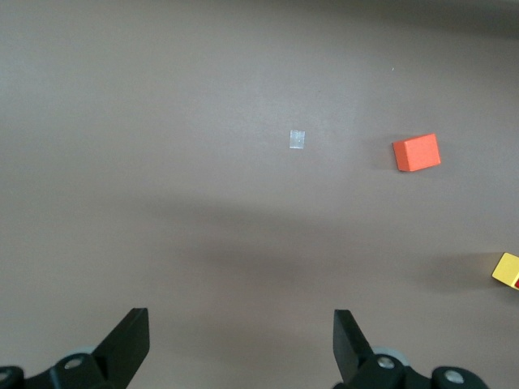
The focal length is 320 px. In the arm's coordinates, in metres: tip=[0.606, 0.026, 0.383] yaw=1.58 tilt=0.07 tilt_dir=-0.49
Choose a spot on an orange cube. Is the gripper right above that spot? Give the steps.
Orange cube: at (417, 153)
Going straight down, the gripper lands at: (264, 199)
Gap right in the image ≈ 0.244 m
Gap up in the image ≈ 0.077 m
Image right, in the arm's axes = (cos(yaw), sin(yaw)) = (cos(1.58), sin(1.58)) = (-0.009, 1.000)
Image up, in the arm's axes = (-sin(yaw), cos(yaw)) = (-1.000, -0.009)
Move = gap right × image right + gap up × image up = 0.244 × (-0.009, 1.000) + 0.077 × (-1.000, -0.009) = (-0.079, 0.243) m
New position = tip + move = (0.606, 0.026) + (-0.079, 0.243) = (0.527, 0.269) m
Distance to move = √((-0.079)² + 0.243²) = 0.256 m
Lined up (within 0.02 m)? 0.256 ≥ 0.02, so no
